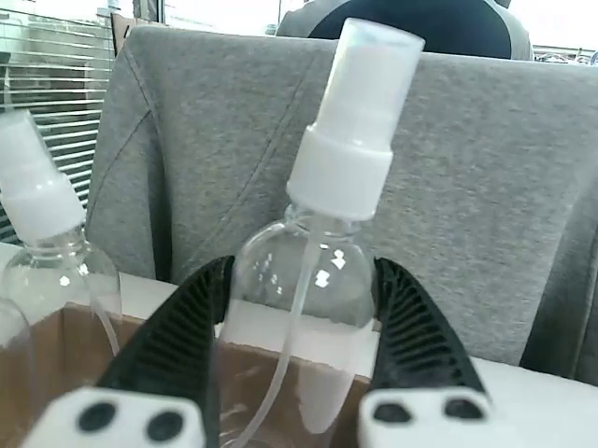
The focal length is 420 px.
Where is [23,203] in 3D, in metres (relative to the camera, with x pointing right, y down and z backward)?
(-0.092, -0.007, -0.136)

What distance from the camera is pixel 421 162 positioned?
261 mm

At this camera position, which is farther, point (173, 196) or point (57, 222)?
point (173, 196)

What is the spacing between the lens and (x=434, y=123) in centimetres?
25.4

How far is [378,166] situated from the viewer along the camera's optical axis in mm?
113

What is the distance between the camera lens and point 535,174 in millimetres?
248

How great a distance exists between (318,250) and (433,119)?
0.554 ft

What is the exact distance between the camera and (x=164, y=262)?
0.379 meters

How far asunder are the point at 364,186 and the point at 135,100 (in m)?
0.292

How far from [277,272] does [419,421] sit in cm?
6.0

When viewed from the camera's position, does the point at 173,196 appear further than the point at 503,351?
Yes

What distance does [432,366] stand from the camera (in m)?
0.088

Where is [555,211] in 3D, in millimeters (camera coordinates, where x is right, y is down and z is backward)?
(146, -8, -250)

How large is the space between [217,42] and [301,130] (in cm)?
9.3

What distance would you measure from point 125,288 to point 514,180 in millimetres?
299

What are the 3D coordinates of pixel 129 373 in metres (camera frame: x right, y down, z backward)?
(-0.035, 0.029, -0.082)

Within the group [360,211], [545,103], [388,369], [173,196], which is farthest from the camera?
[173,196]

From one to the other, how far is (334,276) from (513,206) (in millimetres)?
178

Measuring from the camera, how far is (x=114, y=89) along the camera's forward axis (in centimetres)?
34.9

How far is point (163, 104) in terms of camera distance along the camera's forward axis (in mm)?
332

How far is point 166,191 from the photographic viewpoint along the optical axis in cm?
35.8

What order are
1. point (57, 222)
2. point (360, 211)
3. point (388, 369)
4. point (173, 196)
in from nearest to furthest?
1. point (388, 369)
2. point (360, 211)
3. point (57, 222)
4. point (173, 196)

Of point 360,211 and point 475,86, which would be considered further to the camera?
point 475,86
